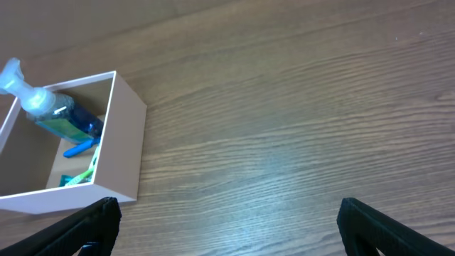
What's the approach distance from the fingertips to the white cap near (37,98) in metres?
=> 0.247 meters.
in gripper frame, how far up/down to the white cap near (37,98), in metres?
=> Down 0.030 meters.
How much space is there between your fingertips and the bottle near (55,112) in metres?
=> 0.370 meters.
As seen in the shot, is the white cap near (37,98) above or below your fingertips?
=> Above.
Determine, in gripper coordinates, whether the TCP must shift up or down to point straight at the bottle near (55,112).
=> Down.
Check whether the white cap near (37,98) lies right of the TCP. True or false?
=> False.
